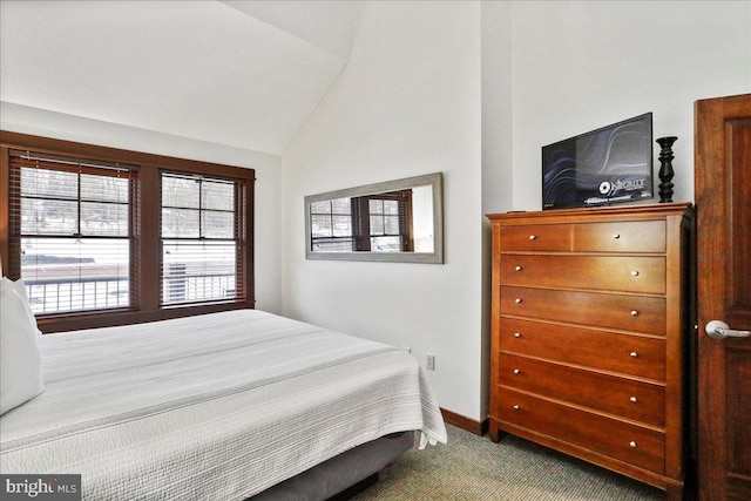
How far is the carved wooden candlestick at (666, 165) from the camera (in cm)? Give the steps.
Endpoints: (667, 135), (666, 202)
Physical span ~ 35.3 cm
Apparent span = sqrt((667 - 666)**2 + (202 - 135)**2) = 67 px
Focal length ~ 370 px
Depth = focal length * physical span / apparent span = 370 * 35.3 / 67 = 194.9 cm
